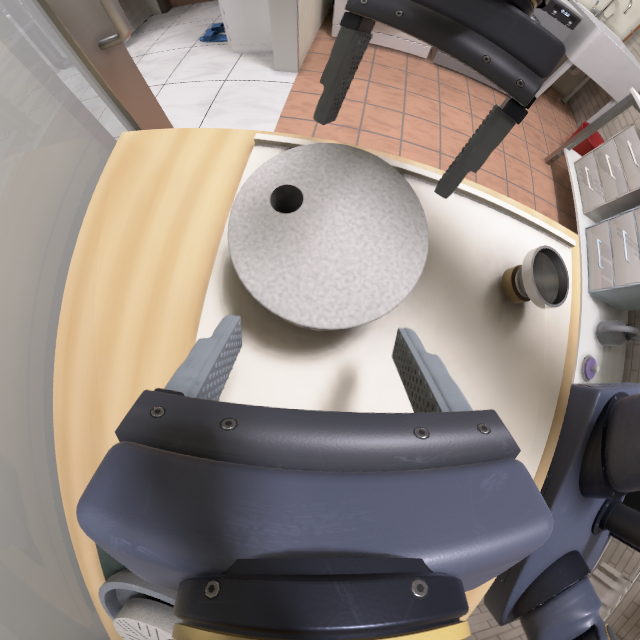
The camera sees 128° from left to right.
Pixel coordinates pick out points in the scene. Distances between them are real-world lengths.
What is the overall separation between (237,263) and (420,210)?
0.123 meters

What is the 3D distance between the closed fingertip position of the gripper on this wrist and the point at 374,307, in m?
0.038

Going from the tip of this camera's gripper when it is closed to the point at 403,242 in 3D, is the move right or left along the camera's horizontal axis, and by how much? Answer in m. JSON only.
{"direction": "right", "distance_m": 0.053}

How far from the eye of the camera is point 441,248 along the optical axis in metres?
0.237

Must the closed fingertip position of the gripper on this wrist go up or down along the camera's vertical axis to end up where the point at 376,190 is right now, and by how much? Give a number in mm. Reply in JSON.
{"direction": "up", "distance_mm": 95}

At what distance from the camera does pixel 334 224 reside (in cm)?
17.0

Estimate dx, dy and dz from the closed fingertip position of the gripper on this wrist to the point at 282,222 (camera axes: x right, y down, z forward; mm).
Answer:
(-22, -70, 5)

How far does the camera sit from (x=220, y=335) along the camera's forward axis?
13.4 centimetres

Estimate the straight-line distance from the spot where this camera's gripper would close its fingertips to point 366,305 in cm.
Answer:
3.4

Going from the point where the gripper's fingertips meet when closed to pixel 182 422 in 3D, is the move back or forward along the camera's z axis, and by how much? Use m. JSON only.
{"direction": "back", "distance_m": 0.099}

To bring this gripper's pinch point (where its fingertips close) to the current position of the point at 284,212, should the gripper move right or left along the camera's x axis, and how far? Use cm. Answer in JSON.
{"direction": "left", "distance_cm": 2.7}

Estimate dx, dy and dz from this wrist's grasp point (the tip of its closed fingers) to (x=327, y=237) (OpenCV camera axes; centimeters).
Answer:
(0.5, -6.0, 0.6)

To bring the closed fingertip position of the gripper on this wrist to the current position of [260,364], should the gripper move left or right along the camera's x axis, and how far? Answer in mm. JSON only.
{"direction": "left", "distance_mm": 47}

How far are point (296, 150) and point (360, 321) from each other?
0.405 feet

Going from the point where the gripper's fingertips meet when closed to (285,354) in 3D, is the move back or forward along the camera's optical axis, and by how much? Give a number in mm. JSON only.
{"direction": "forward", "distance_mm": 63}

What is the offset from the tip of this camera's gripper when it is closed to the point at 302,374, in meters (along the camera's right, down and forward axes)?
(-0.013, 0.034, 0.062)

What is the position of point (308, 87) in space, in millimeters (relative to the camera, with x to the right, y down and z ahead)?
(-58, -1178, 1119)

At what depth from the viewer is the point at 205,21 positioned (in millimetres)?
1137

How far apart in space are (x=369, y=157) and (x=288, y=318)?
12.3cm

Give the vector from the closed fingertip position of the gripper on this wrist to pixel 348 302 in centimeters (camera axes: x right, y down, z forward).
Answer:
(1.7, -2.0, 0.4)
